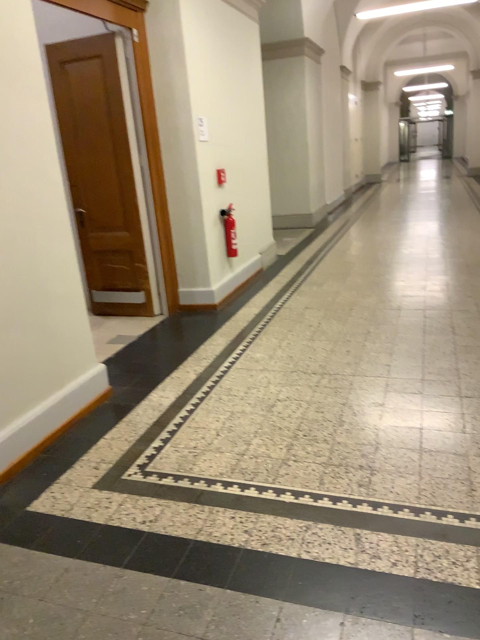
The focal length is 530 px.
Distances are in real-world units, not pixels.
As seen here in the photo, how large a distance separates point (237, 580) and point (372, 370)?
1.85 metres

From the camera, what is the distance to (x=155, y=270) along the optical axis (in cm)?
475

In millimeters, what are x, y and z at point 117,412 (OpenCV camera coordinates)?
(-706, 579, 3098)

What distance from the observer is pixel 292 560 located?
6.17ft

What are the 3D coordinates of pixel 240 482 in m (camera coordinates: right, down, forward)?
(0.00, 0.75, 2.36)

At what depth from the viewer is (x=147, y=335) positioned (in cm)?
439

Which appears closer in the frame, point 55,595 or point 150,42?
point 55,595

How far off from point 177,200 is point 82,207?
878mm

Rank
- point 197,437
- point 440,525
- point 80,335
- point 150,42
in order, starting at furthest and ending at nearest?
point 150,42
point 80,335
point 197,437
point 440,525

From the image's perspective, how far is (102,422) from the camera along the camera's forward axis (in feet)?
9.82

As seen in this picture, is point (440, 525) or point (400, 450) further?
point (400, 450)

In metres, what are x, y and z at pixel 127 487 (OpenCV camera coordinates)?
(-0.50, 0.78, 2.38)

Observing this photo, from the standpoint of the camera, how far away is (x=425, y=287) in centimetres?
496

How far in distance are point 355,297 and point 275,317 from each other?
0.84m

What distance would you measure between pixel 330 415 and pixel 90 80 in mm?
3390

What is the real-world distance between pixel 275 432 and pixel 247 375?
741mm

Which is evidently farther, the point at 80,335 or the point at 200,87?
the point at 200,87

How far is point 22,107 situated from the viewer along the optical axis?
2.68 m

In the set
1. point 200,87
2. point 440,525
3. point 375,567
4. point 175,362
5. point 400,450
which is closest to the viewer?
point 375,567

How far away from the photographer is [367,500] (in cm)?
216

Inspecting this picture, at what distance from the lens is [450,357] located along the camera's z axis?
3.43 meters

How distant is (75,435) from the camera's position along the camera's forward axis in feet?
9.41

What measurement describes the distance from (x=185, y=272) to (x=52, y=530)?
10.2ft
